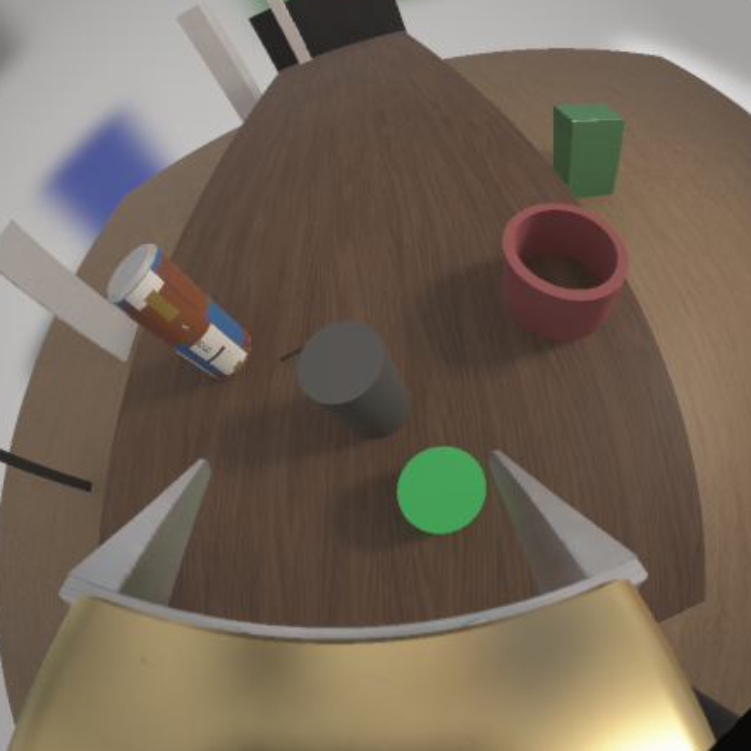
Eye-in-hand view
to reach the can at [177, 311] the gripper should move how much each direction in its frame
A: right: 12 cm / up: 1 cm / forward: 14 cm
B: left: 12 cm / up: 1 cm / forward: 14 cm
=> B
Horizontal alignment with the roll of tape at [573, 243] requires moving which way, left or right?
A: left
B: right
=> B
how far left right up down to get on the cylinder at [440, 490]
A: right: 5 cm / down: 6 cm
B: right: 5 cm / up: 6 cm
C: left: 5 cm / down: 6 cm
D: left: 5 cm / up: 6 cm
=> A
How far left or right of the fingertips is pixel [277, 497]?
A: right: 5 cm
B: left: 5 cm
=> B
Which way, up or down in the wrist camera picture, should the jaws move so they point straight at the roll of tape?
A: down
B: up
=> B
